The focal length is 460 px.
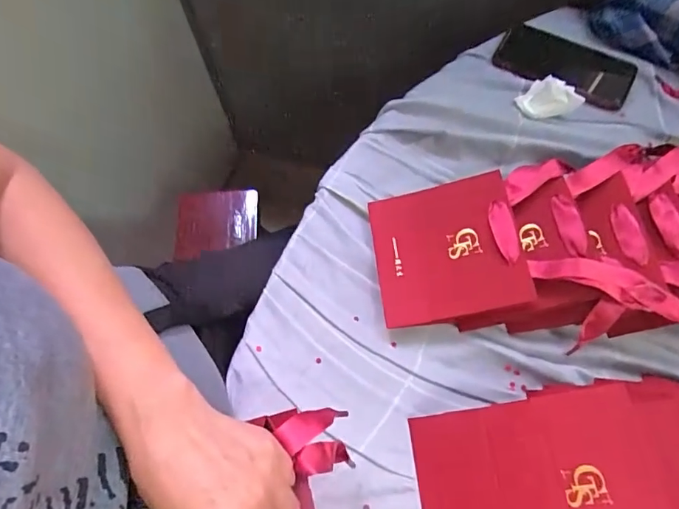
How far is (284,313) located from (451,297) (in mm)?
167

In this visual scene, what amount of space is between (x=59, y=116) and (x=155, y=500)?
2.277ft

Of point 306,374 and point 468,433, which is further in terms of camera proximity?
point 306,374

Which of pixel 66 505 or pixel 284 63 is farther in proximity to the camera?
pixel 284 63

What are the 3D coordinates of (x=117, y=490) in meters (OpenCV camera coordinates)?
(-0.128, 0.136, 0.263)

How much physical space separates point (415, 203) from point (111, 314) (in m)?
0.304

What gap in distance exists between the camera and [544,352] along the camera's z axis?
0.434 meters

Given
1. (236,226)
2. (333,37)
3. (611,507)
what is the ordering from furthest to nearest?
(236,226)
(333,37)
(611,507)

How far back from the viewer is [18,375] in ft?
0.624

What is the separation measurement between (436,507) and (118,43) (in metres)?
0.654

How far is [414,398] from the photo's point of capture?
17.04 inches

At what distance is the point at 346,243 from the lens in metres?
0.489

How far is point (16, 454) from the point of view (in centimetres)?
18.2

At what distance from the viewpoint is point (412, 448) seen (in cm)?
41.0

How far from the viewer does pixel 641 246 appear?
42.2 centimetres

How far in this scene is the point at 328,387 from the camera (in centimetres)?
43.8

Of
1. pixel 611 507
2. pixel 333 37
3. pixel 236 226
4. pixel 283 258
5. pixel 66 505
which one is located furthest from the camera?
pixel 236 226

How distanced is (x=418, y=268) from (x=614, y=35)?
1.421 feet

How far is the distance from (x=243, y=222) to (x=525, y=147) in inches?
21.84

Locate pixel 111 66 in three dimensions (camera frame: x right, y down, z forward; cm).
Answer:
(-32.0, -26.4, 64.1)

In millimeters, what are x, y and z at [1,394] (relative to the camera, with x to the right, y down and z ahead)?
(-138, 57, 187)

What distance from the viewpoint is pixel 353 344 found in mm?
452

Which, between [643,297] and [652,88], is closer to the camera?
[643,297]
